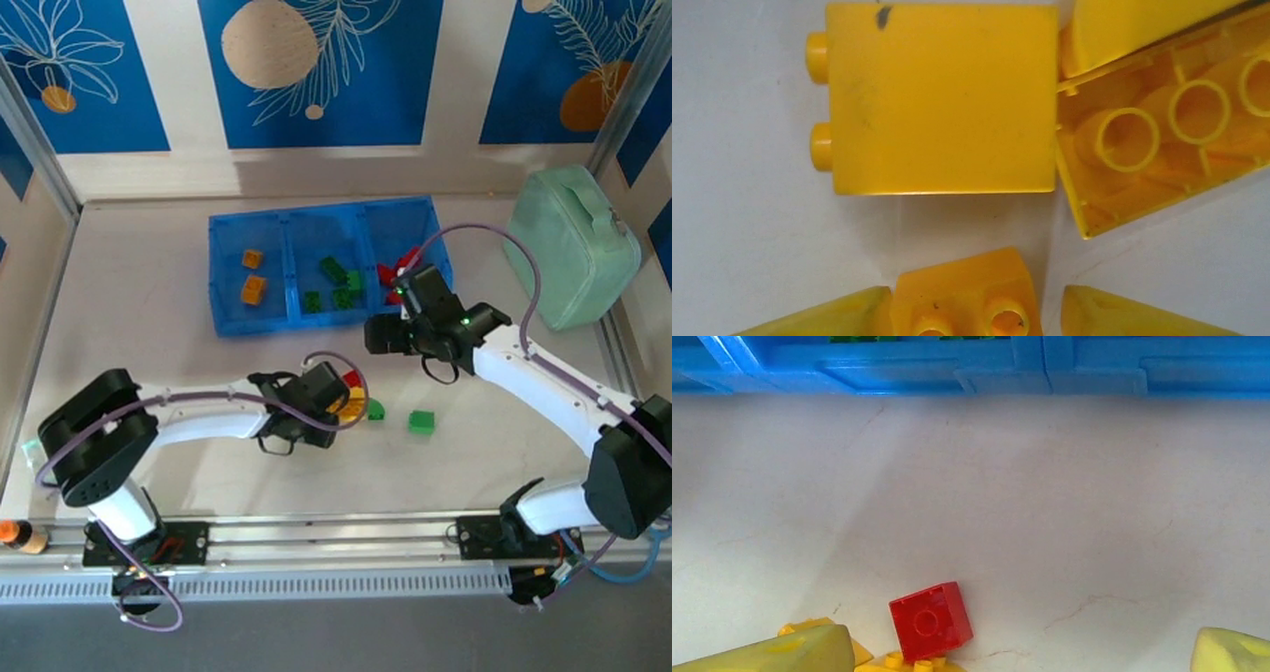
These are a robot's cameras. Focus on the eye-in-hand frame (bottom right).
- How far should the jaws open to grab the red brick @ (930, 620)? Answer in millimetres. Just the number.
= 36
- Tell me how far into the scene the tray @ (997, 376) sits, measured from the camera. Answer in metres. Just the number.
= 0.195
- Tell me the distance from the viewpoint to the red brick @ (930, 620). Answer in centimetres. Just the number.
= 21.7
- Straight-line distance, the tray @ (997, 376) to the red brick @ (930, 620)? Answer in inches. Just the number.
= 4.8
